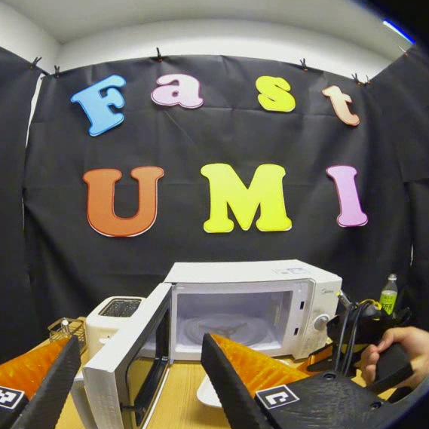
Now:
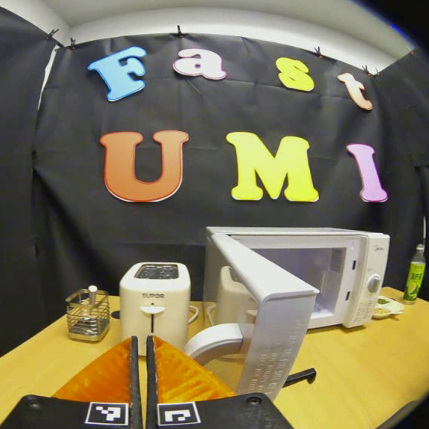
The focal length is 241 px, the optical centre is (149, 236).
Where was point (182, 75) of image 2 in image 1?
[160, 105]
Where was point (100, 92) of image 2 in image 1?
[83, 126]
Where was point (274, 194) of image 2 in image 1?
[246, 226]
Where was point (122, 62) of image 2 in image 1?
[102, 93]
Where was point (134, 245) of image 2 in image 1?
[115, 275]
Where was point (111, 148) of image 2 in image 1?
[92, 185]
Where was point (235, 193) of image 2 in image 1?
[207, 226]
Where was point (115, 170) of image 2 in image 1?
[96, 207]
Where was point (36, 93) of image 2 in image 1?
[23, 128]
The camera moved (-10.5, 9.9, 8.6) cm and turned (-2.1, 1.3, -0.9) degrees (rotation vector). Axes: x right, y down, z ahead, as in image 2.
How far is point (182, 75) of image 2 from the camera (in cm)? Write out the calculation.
Match in image 1: (160, 105)
Lens distortion: too large to triangulate
Depth by eye ≈ 81.2 cm
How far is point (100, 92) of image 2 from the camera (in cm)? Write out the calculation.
Match in image 1: (83, 126)
Lens distortion: too large to triangulate
Depth by eye ≈ 84.8 cm
